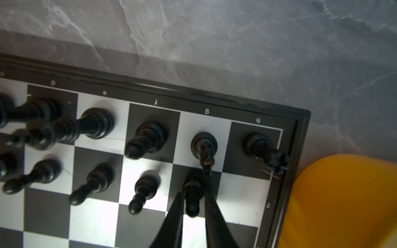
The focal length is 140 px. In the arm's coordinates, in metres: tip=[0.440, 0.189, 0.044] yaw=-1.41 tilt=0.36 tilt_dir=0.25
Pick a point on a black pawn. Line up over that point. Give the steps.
Black pawn: at (192, 201)
Where the gripper would land: (192, 199)
Error right in the image ≈ 0.000 m
Error up in the image ≈ 0.006 m
Image right, in the arm's axes = (cos(yaw), sin(yaw)) = (cos(-1.41), sin(-1.41)) = (0.160, -0.987)
Image up, in the arm's axes = (-sin(yaw), cos(yaw)) = (0.987, 0.160)
Move = error right × image right + error up × image up = 0.000 × (0.160, -0.987) + 0.006 × (0.987, 0.160) = (0.006, 0.001) m
Target = tip + move = (0.440, 0.189) + (0.006, 0.001) = (0.446, 0.190) m
Length of the move = √(0.006² + 0.001²) = 0.006 m
Lined up before the move (within 0.02 m)? 0.006 < 0.02, so yes
